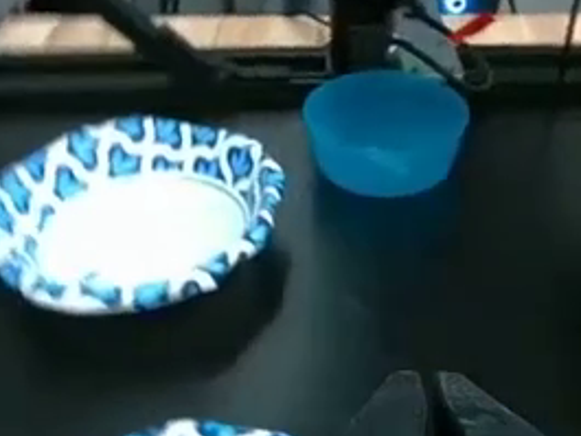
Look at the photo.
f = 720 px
breadth of the small plain blue bowl: 10.7 cm
the small plain blue bowl z distance from camera: 53.8 cm
